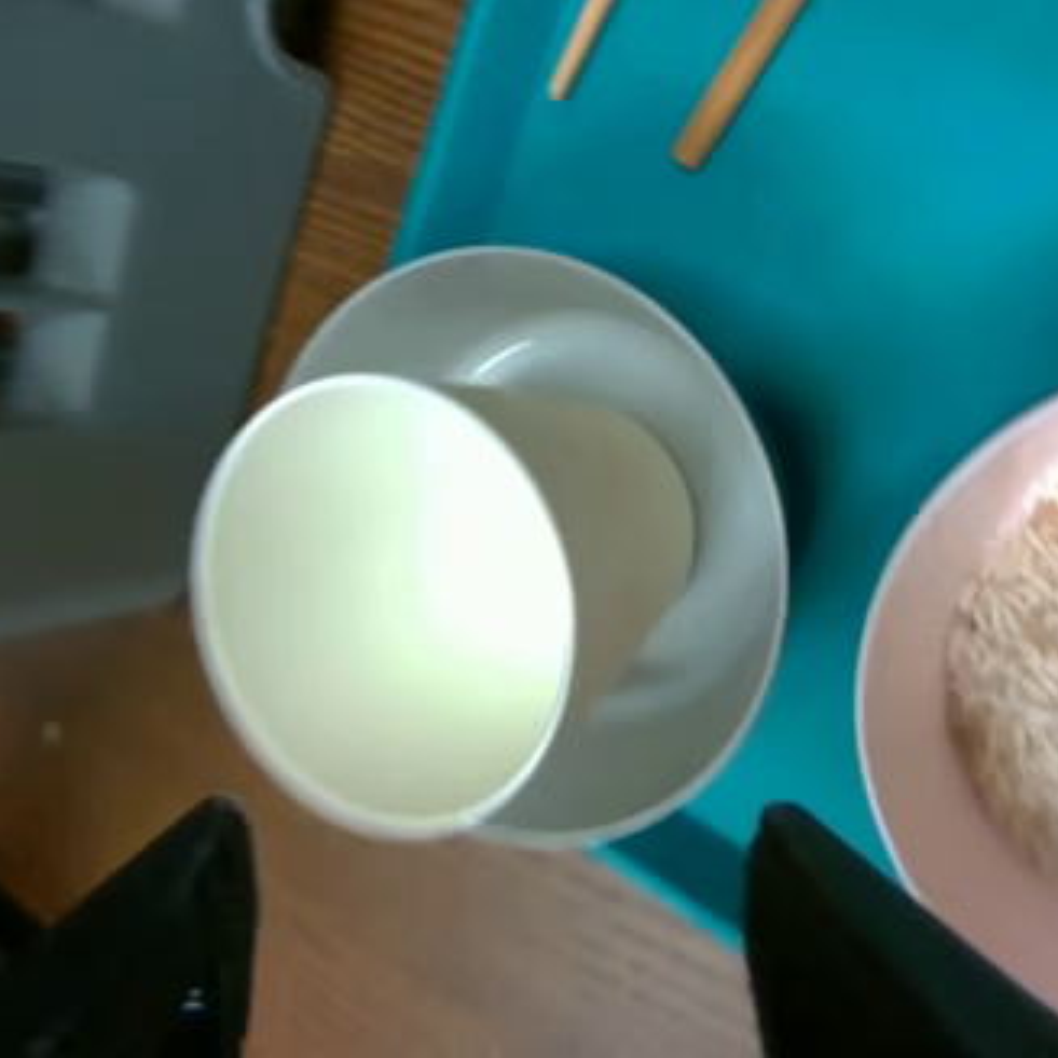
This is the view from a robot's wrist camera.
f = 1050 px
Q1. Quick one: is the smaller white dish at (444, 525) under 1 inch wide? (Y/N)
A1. N.

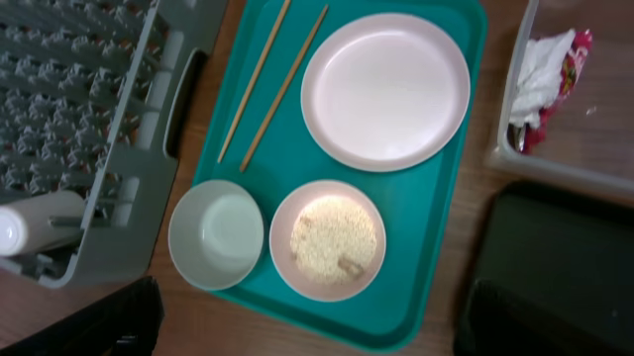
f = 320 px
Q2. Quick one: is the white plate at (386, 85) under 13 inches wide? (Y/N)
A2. Y.

